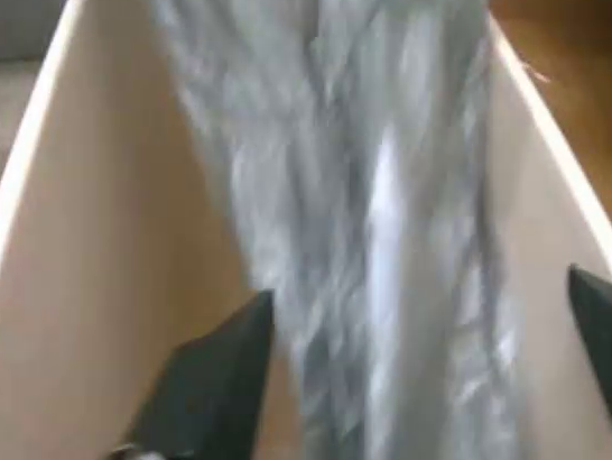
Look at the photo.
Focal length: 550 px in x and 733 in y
Let me know the depth of the surface at (22, 69).
A: 38.5 centimeters
B: 72.3 centimeters
Answer: B
How far is the surface at (594, 161) from where the picture was taken?
A: 48.9 centimeters
B: 212.8 centimeters
C: 102.0 centimeters
D: 443.6 centimeters
Answer: A
Between the surface at (31, 10) and the surface at (572, 103), which is nearer the lens?
A: the surface at (31, 10)
B: the surface at (572, 103)
Answer: B
How far away from the viewer does the surface at (55, 5) sit?
A: 35.9 centimeters
B: 133.9 centimeters
C: 69.3 centimeters
D: 18.6 centimeters
Answer: C
What's the z-distance of the surface at (8, 44) from the camera?
A: 35.0 centimeters
B: 142.6 centimeters
C: 17.4 centimeters
D: 70.7 centimeters
Answer: D
What's the straight distance from the surface at (594, 161) over to the surface at (31, 10)?
A: 34.8 centimeters
B: 63.7 centimeters
Answer: B
